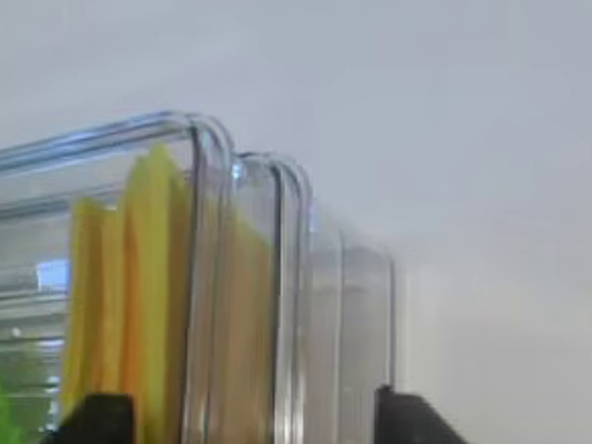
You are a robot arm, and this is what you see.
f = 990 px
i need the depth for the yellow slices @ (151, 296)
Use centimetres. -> The yellow slices @ (151, 296) sits about 14.1cm away.
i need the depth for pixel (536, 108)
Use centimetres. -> Pixel (536, 108) sits about 21.0cm away.
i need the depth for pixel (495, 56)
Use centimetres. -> Pixel (495, 56) sits about 21.8cm away.
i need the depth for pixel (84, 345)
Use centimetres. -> Pixel (84, 345) sits about 14.1cm away.
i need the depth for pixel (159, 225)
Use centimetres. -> Pixel (159, 225) sits about 14.4cm away.
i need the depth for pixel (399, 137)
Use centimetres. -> Pixel (399, 137) sits about 22.6cm away.
